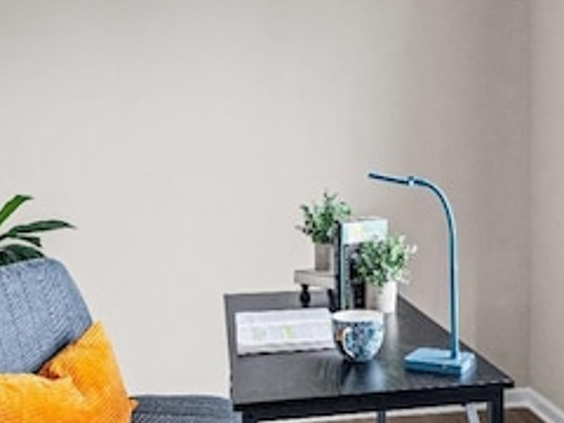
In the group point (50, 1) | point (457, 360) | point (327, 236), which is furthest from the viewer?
point (50, 1)

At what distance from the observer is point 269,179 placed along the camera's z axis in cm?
378

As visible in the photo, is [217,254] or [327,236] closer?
[327,236]

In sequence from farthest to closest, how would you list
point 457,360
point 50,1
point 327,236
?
point 50,1 → point 327,236 → point 457,360

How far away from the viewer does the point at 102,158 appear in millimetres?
3706

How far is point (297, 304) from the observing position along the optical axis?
2.61 meters

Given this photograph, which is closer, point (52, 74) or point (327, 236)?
point (327, 236)

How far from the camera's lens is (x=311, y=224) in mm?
2558

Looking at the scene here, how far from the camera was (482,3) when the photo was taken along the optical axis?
3846 millimetres

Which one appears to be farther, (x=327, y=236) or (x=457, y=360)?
(x=327, y=236)

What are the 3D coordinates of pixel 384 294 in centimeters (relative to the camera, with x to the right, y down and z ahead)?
(29, 23, 233)

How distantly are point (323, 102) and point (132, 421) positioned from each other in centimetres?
186

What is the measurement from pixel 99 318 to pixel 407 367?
211cm

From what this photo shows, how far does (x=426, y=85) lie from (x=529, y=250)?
0.95 meters

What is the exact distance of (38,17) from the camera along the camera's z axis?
3.64m

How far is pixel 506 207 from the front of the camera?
3.92 m

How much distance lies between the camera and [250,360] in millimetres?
2009

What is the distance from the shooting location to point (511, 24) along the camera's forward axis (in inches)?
152

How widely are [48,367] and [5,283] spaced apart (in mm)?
276

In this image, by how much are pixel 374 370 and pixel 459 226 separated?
2145 millimetres

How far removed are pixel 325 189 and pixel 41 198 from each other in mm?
1229

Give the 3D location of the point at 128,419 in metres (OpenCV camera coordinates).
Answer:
(-0.41, 0.56, 2.37)

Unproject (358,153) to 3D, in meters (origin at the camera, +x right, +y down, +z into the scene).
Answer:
(0.36, -0.27, 3.82)
